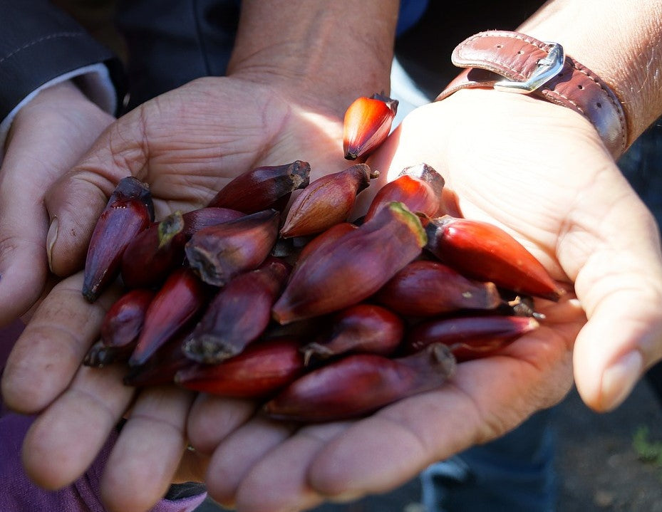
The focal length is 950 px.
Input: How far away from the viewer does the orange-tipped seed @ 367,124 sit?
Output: 34.6 centimetres.
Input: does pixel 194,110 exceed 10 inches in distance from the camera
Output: Yes.
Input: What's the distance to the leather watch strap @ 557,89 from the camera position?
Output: 31.3 centimetres.
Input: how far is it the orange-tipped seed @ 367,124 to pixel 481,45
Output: 4.9 centimetres.
